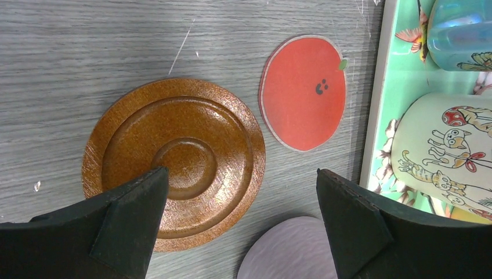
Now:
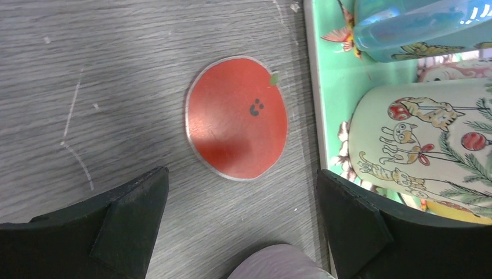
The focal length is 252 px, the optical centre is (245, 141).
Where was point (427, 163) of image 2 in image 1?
[474, 170]
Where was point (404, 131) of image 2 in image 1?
[456, 136]
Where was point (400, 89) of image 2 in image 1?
[459, 98]
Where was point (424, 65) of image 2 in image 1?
[483, 82]
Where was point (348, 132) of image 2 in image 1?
[395, 130]
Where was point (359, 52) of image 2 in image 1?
[424, 56]
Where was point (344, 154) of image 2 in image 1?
[387, 150]
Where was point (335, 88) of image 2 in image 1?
[394, 85]
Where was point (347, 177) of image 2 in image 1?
[384, 173]
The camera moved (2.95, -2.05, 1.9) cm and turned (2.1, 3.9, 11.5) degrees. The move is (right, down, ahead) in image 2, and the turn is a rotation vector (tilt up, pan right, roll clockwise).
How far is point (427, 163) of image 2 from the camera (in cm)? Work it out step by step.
Same point in image 1: (474, 170)
Lens distortion: small
With the camera's turn undone = (474, 170) rotated by (-2.1, -3.9, -11.5) degrees = (447, 135)
Disparity in y = 135 − 163 = -28 px
Pixels from centre = 135 − 141 = -6 px
Depth = (focal length × move down − pixels from centre × move ahead) ÷ disparity = (252 × (-2.05) − (-6) × 1.9) ÷ (-28) = (-516.6 − (-11.4)) ÷ (-28) = -505.2 ÷ (-28) = 18.0 cm
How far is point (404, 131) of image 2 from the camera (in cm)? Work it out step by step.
Same point in image 1: (456, 136)
Lens distortion: small
With the camera's turn undone = (456, 136) rotated by (-2.1, -3.9, -11.5) degrees = (424, 107)
Disparity in y = 107 − 131 = -24 px
Pixels from centre = 107 − 141 = -34 px
Depth = (focal length × move down − pixels from centre × move ahead) ÷ disparity = (252 × (-2.05) − (-34) × 1.9) ÷ (-24) = (-516.6 − (-64.6)) ÷ (-24) = -452 ÷ (-24) = 18.8 cm
